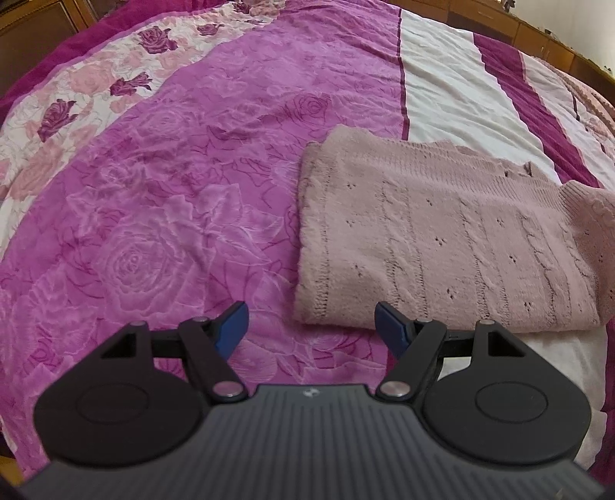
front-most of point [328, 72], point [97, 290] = Point [97, 290].
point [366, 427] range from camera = 47 mm.
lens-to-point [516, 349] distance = 67 mm.
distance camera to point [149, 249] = 211 mm.
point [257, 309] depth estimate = 187 mm.
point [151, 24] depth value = 516 mm.
